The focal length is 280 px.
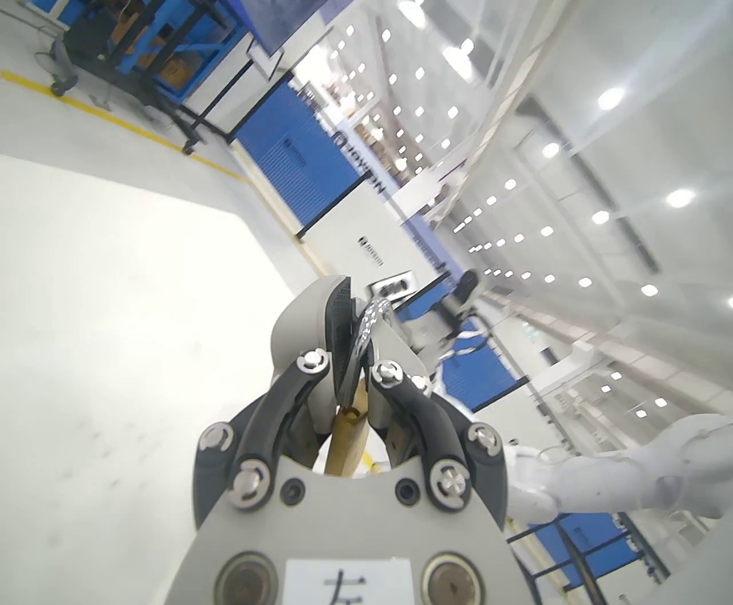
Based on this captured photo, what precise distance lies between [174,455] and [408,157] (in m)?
7.225

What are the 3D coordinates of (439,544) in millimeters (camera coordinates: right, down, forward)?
(17, 48, 52)

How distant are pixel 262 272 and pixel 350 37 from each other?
21.969 feet

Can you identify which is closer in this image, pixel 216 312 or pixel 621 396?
pixel 216 312

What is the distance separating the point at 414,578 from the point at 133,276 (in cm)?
41.2

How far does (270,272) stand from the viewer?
660mm

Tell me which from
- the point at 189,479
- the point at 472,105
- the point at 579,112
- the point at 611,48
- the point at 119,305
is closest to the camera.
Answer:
the point at 189,479

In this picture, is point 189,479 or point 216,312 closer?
point 189,479

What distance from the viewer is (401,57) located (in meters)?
5.259

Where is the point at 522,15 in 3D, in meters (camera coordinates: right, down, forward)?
(2.014, -3.470, 2.965)

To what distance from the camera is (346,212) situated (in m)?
3.202

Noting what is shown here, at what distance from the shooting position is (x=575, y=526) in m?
2.839

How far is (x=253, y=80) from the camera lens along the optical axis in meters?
2.926

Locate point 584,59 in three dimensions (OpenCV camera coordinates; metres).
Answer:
(2.678, -2.847, 2.869)

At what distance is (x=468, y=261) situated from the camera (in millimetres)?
6730

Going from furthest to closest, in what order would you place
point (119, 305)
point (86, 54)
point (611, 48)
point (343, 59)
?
point (343, 59), point (611, 48), point (86, 54), point (119, 305)

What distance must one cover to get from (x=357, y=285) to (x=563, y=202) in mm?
4096

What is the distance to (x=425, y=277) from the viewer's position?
10.175 ft

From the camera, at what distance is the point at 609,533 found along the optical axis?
2733 mm

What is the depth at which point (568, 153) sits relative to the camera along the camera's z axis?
12.920ft

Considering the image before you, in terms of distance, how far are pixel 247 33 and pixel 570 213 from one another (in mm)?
5371

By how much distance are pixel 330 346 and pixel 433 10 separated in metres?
6.191

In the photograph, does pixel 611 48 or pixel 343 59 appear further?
pixel 343 59
